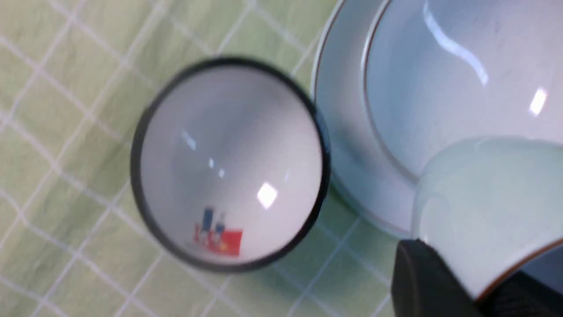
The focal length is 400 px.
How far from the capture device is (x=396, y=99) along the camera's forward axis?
0.262 m

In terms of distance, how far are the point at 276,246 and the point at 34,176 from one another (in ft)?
0.601

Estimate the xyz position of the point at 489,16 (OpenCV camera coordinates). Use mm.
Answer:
(126, -94, 253)

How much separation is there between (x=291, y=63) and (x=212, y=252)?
13.3 centimetres

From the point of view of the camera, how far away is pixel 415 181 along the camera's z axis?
0.864ft

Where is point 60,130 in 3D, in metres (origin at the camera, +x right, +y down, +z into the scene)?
(-0.158, -0.025, 0.277)

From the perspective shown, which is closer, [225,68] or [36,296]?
[225,68]

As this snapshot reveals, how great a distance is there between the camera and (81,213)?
0.281 metres

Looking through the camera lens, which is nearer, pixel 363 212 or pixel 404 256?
pixel 404 256

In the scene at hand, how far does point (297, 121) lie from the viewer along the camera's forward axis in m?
0.226

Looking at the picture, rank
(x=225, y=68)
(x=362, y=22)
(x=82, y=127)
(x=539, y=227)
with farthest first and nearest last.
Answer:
(x=82, y=127)
(x=362, y=22)
(x=225, y=68)
(x=539, y=227)

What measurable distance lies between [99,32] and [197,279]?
7.14 inches

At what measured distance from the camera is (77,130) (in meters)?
0.276

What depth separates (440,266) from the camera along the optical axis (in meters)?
0.097

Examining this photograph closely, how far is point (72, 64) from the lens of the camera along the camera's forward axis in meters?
0.272

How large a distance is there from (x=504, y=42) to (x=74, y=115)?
0.947 ft

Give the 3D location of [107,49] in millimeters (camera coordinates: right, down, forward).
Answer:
(-123, -78, 270)

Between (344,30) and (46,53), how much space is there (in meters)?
0.201

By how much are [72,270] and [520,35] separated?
13.39 inches

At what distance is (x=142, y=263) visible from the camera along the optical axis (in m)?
0.283

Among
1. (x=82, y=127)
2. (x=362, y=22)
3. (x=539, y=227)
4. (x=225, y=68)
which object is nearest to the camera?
(x=539, y=227)

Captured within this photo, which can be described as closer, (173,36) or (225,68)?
(225,68)

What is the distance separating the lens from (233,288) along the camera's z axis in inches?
11.14
